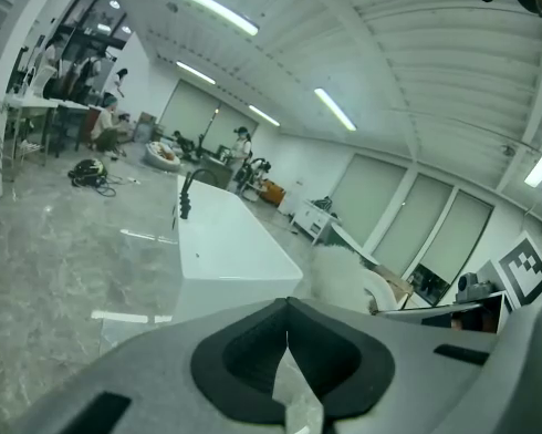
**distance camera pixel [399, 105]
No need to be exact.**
1.8 metres.

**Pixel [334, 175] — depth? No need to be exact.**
4.4 metres.

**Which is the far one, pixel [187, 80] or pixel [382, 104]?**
Pixel [187, 80].

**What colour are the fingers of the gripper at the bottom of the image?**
The fingers of the gripper are black.

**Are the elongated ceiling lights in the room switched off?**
No, the elongated ceiling lights are switched on.

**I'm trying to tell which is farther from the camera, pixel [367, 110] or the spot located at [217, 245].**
Pixel [367, 110].

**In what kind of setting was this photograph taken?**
A large indoor workspace

